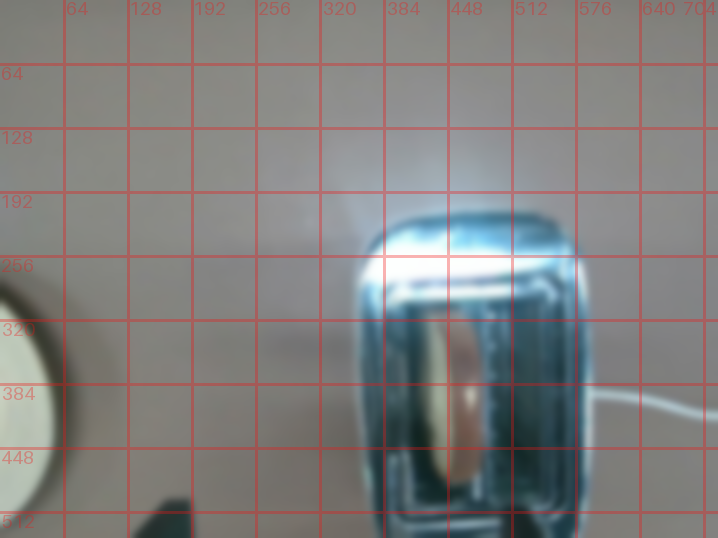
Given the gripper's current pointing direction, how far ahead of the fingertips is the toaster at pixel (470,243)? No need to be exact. Moving straight along its axis, the tool tip reaches the level of the toaster at pixel (470,243) after 179 millimeters.
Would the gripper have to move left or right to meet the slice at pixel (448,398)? To line up with the slice at pixel (448,398), the gripper must shift right.
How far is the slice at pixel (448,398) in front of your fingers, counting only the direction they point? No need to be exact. The gripper's remaining advance to be level with the slice at pixel (448,398) is 136 millimeters.
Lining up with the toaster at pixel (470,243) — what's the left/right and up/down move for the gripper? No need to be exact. Aiming the tool tip at the toaster at pixel (470,243) without moving forward requires 65 millimeters right and 92 millimeters up.
